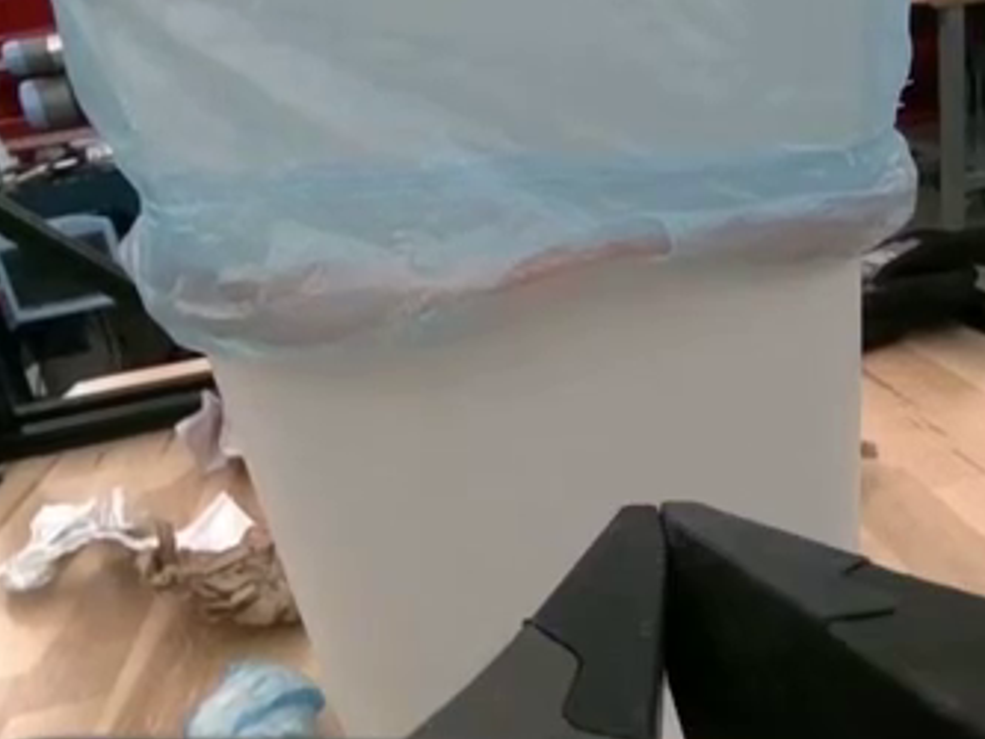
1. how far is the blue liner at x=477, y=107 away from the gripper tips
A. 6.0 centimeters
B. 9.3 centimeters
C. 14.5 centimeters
C.
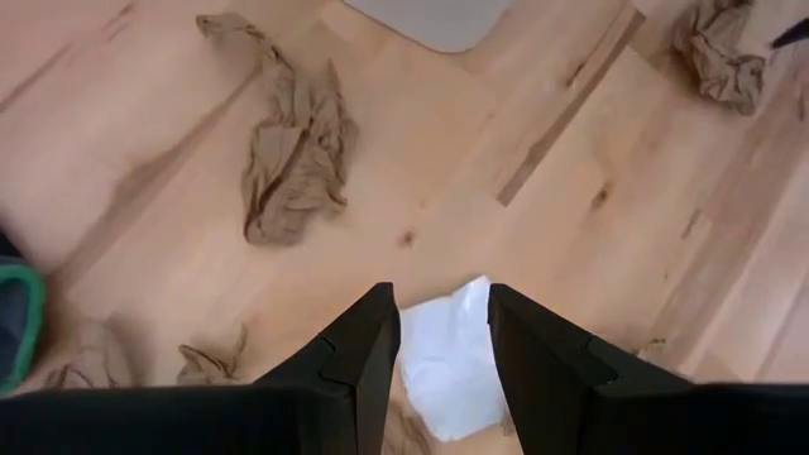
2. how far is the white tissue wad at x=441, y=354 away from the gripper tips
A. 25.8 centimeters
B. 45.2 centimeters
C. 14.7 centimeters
C.
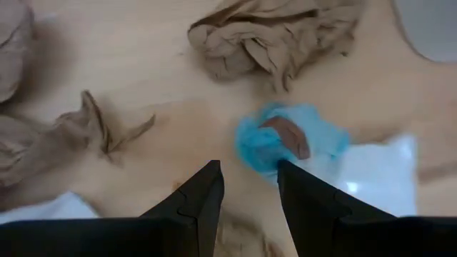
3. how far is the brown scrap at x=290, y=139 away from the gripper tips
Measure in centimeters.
2.5 centimeters
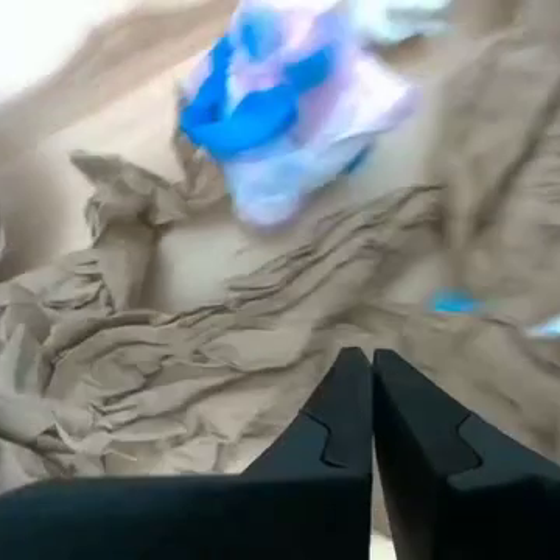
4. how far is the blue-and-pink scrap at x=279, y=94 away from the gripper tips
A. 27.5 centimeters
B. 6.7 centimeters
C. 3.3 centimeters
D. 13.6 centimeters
B.
